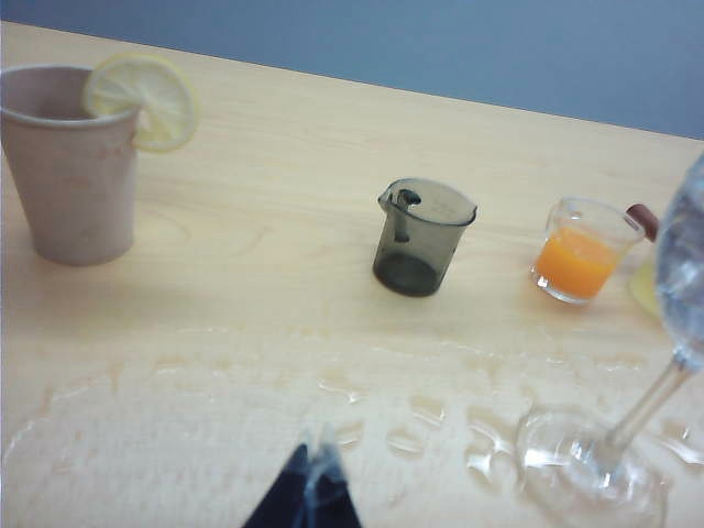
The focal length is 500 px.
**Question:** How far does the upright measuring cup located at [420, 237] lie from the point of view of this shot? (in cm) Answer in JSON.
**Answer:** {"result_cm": 30.6}

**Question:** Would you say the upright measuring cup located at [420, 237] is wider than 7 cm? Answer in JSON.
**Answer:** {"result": false}

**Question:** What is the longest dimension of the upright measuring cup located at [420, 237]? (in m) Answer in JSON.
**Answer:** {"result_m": 0.081}

